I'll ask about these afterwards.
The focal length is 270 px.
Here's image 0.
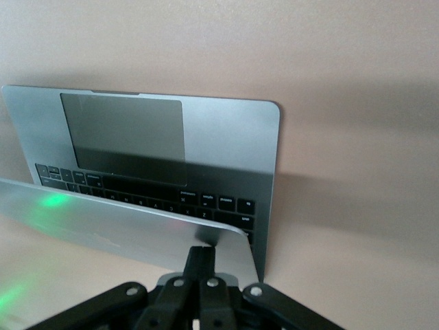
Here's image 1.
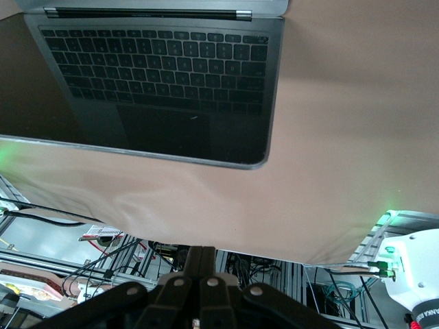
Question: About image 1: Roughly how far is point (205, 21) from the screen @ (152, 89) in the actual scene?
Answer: 5.3 inches.

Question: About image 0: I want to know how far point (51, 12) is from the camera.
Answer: 9.5 inches.

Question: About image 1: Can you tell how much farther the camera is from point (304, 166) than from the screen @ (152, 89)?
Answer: 9.1 inches.

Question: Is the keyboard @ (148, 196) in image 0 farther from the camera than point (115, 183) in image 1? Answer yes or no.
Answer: No.

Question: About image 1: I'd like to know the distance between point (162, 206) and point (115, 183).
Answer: 4.3 inches.

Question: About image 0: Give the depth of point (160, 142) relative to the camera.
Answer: 10.1 inches.

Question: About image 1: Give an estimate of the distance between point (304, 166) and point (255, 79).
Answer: 10.2 inches.

